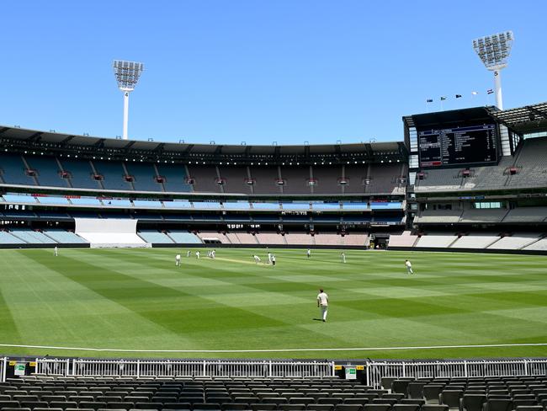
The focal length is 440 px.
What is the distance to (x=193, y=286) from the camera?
2827 cm

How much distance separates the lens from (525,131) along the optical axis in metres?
78.0

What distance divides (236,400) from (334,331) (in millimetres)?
10549

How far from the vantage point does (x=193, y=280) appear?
31.2 meters

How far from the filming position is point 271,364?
440 inches

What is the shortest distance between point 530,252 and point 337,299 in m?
51.5

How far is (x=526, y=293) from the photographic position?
26.0 meters

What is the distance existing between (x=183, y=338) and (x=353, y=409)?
10.5 m

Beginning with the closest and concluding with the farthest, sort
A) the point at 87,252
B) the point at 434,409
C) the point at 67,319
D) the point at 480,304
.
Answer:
the point at 434,409
the point at 67,319
the point at 480,304
the point at 87,252

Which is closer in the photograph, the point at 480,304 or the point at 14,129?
the point at 480,304

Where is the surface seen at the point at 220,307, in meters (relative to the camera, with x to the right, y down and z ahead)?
(-2.62, 5.02, 21.45)

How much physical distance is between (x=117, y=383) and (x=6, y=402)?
2.99m

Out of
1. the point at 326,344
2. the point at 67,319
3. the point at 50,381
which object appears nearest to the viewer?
the point at 50,381

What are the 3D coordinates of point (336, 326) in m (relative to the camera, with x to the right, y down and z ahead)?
(2.59, 4.99, 18.06)

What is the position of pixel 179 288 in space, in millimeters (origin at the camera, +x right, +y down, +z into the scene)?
(-5894, 5207, 27453)

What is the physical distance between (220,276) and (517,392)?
89.8ft

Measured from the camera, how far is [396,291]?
26547 mm

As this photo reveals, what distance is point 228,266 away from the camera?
42156 mm

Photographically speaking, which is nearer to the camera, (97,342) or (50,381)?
(50,381)

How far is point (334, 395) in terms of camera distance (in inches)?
307

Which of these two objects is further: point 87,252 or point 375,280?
point 87,252

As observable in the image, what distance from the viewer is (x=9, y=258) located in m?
48.4

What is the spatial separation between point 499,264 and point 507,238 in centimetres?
2677
